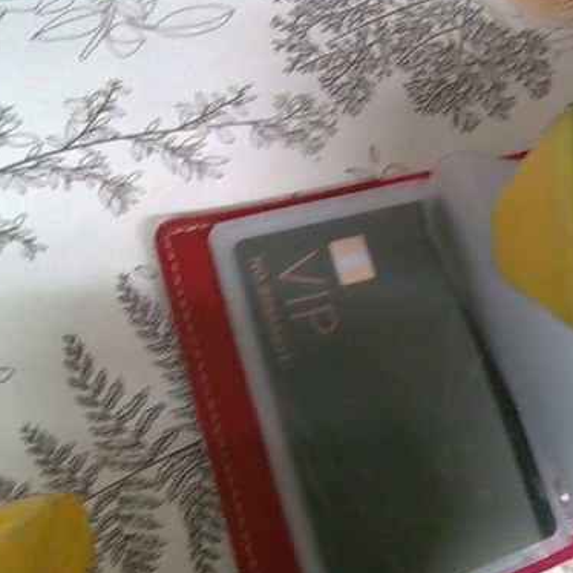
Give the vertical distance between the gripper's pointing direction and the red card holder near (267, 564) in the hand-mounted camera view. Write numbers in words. Down four centimetres
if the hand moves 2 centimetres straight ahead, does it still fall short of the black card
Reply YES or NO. YES
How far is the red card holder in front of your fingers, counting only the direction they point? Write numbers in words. Two centimetres
